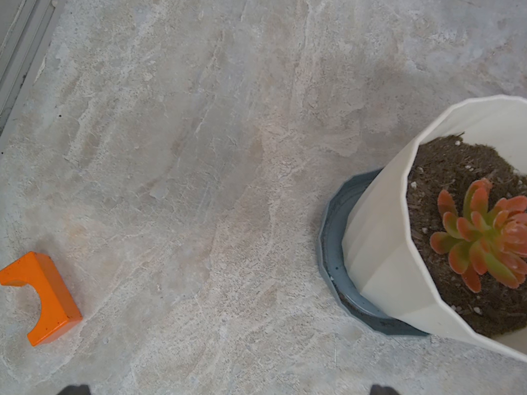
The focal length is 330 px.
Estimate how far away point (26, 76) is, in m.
0.325
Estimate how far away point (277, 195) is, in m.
0.309
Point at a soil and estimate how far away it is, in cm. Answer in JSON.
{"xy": [499, 310], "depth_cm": 21.1}
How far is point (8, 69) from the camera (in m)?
0.339
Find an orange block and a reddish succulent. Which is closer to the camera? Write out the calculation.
Orange block: at (32, 271), depth ≈ 25.5 cm
Reddish succulent: at (485, 241), depth ≈ 20.5 cm
Depths: 20.5 < 25.5
Answer: reddish succulent
